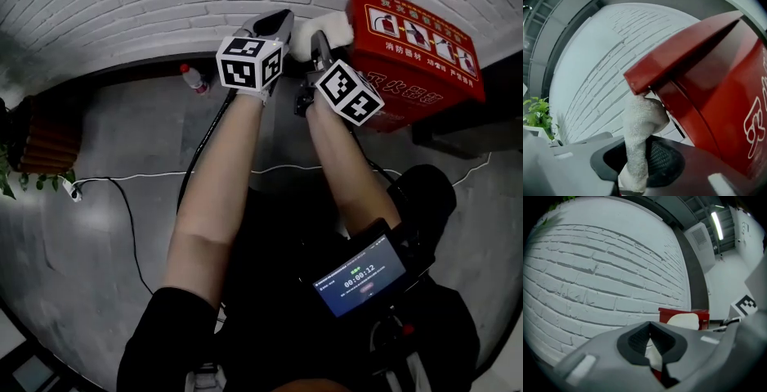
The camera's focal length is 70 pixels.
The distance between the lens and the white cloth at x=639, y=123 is 7 cm.
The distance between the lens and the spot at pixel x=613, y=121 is 31 cm.
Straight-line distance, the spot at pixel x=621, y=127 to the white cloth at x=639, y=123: 27 cm.
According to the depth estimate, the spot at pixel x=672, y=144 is 6 cm from the camera.
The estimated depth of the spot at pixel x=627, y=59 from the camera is 33 cm.
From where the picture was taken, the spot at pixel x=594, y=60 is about 39 cm away.
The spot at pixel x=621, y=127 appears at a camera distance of 30 cm.
